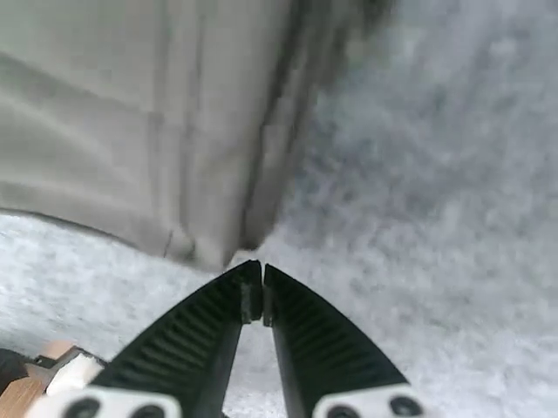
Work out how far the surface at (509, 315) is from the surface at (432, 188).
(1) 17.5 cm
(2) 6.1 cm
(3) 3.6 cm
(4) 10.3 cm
2
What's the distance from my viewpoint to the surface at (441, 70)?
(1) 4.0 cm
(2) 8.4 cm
2
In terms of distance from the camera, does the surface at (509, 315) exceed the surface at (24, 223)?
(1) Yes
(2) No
2
